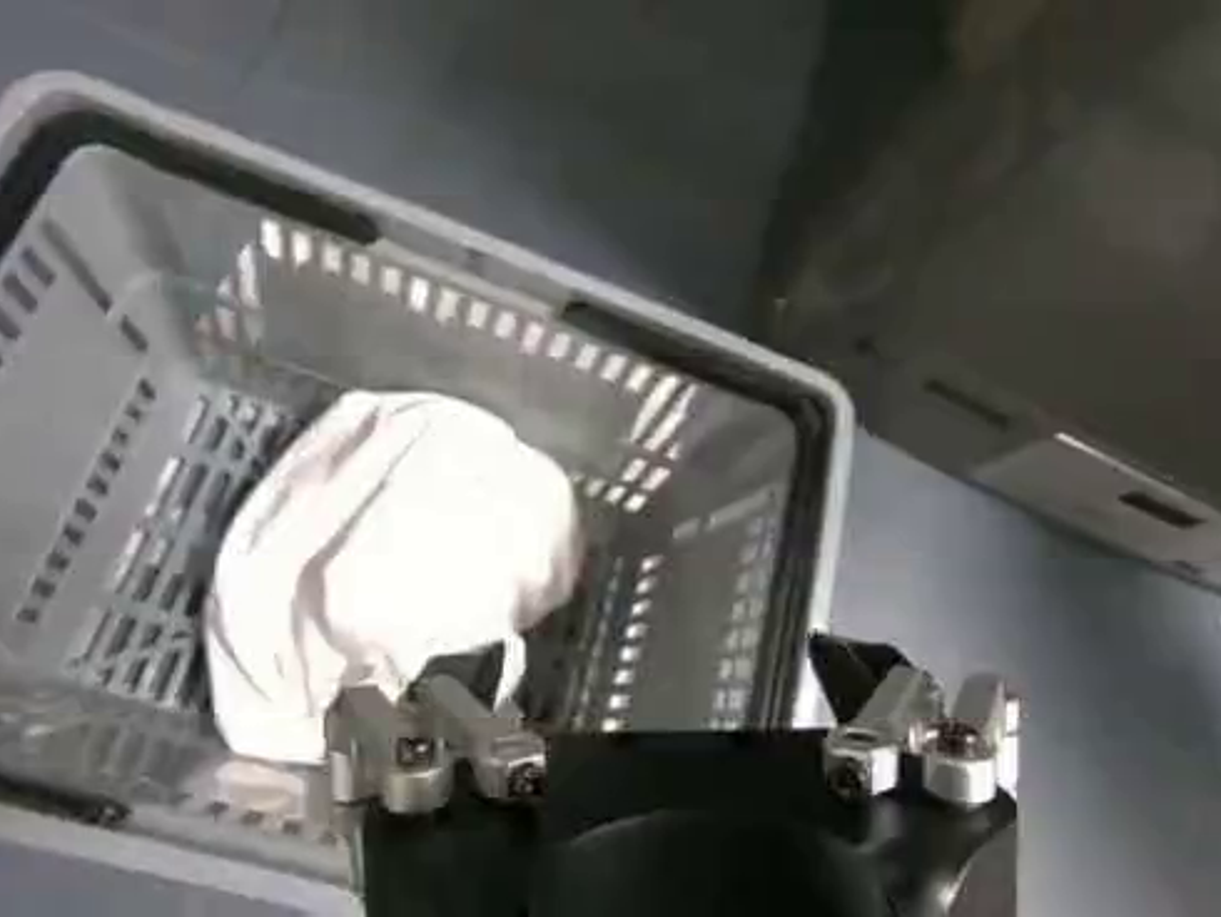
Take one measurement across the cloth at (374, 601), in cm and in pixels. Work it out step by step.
Physical size ≈ 26.3 cm
Edge pixels: (280, 762), (487, 412)
Size in pixels = √((487 - 280)² + (762 - 412)²) = 407 px
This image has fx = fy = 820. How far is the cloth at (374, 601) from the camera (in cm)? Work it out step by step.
Depth = focal length · physical size / size in pixels = 820 · 26.3 / 407 = 53.0 cm
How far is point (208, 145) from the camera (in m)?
0.424
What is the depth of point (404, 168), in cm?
72.9
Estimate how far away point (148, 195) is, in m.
0.451
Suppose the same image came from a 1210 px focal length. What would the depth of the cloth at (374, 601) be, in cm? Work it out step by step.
Depth = focal length · physical size / size in pixels = 1210 · 26.3 / 407 = 78.2 cm
